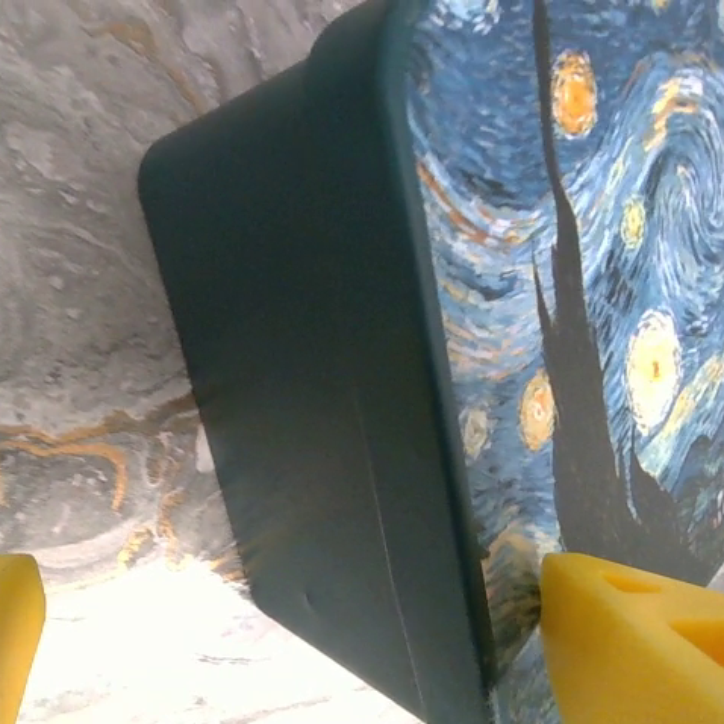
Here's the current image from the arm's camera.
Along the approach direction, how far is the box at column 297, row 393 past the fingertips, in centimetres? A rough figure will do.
2 centimetres.

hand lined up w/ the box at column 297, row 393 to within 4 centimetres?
Yes.

